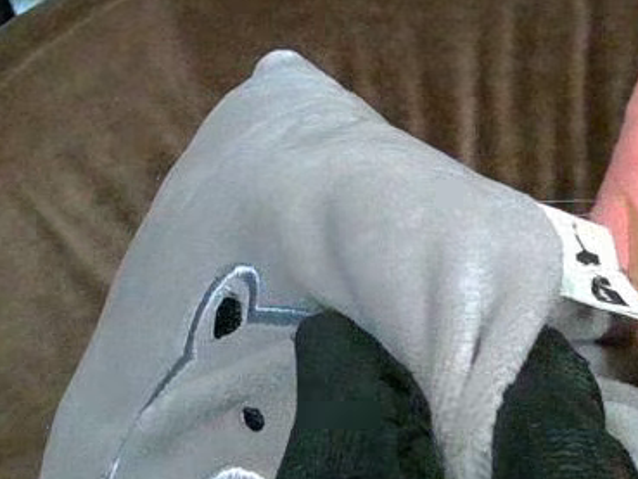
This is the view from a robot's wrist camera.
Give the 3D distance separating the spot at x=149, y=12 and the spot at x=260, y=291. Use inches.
Roughly 17.4 inches
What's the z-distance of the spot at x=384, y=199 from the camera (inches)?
Roughly 3.8 inches
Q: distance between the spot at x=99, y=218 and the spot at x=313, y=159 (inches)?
Roughly 16.2 inches
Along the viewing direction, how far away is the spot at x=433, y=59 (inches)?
Roughly 19.5 inches
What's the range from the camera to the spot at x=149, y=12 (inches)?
Roughly 20.6 inches
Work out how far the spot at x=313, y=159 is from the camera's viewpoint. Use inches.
Roughly 5.2 inches
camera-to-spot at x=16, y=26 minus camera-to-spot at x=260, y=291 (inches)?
Roughly 15.7 inches
